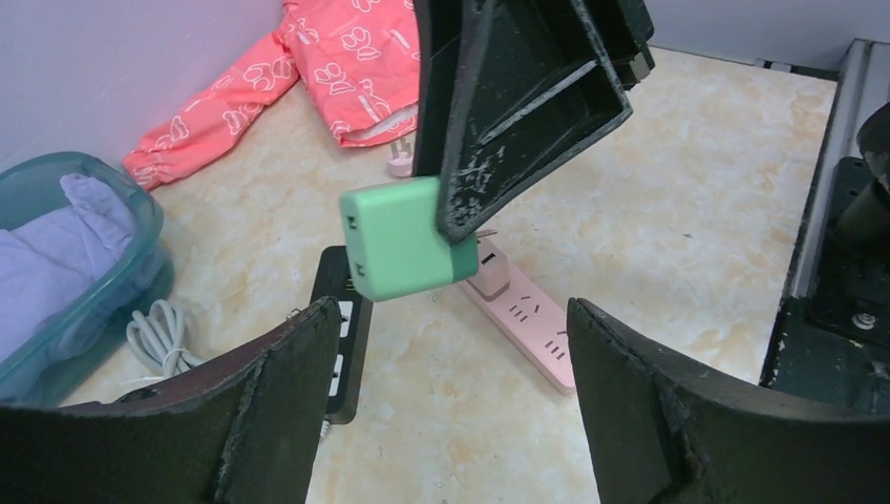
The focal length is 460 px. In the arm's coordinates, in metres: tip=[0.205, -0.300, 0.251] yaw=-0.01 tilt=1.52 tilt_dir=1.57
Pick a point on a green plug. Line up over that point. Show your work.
Green plug: pixel (406, 261)
Spot straight below the gripper: (504, 467)
Offset right in the picture ≈ -0.016 m
Offset up in the picture ≈ 0.020 m
Picture right, in the arm's axes = (cos(yaw), sin(yaw)) = (cos(-0.01), sin(-0.01)) = (1.000, -0.010)
Picture up, in the arm's axes = (-sin(yaw), cos(yaw)) = (0.010, 1.000)
Move = offset right × picture right + offset up × picture up = -0.016 × (1.000, -0.010) + 0.020 × (0.010, 1.000) = (-0.016, 0.020) m
Goal = tip + move = (0.205, -0.300) + (-0.016, 0.020) = (0.189, -0.280) m
Distance to move = √((-0.016)² + 0.020²) = 0.026 m
Lined up before the move (within 0.02 m)? 0.026 ≥ 0.02, so no
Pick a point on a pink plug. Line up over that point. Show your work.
Pink plug: pixel (400, 154)
Spot straight below the gripper: (504, 467)
Offset right in the picture ≈ -0.094 m
Offset up in the picture ≈ 0.324 m
Picture right, in the arm's axes = (cos(yaw), sin(yaw)) = (cos(-0.01), sin(-0.01)) = (1.000, -0.010)
Picture up, in the arm's axes = (-sin(yaw), cos(yaw)) = (0.010, 1.000)
Move = offset right × picture right + offset up × picture up = -0.094 × (1.000, -0.010) + 0.324 × (0.010, 1.000) = (-0.091, 0.325) m
Goal = tip + move = (0.205, -0.300) + (-0.091, 0.325) = (0.114, 0.025) m
Distance to move = √((-0.091)² + 0.325²) = 0.337 m
Lined up before the move (within 0.02 m)? 0.337 ≥ 0.02, so no
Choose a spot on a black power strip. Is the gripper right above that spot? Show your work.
Black power strip: pixel (332, 286)
Spot straight below the gripper: (504, 467)
Offset right in the picture ≈ -0.143 m
Offset up in the picture ≈ 0.148 m
Picture right, in the arm's axes = (cos(yaw), sin(yaw)) = (cos(-0.01), sin(-0.01)) = (1.000, -0.010)
Picture up, in the arm's axes = (-sin(yaw), cos(yaw)) = (0.010, 1.000)
Move = offset right × picture right + offset up × picture up = -0.143 × (1.000, -0.010) + 0.148 × (0.010, 1.000) = (-0.142, 0.149) m
Goal = tip + move = (0.205, -0.300) + (-0.142, 0.149) = (0.063, -0.151) m
Distance to move = √((-0.142)² + 0.149²) = 0.206 m
Lined up (within 0.02 m)? 0.206 ≥ 0.02, so no
